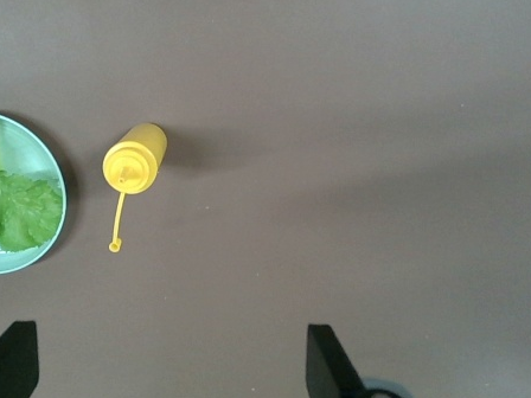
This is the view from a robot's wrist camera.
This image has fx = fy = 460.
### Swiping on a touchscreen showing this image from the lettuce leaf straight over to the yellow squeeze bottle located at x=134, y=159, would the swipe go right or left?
Right

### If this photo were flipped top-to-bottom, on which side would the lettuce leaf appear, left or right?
Left

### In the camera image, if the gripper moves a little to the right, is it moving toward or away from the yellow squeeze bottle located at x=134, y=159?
Away from

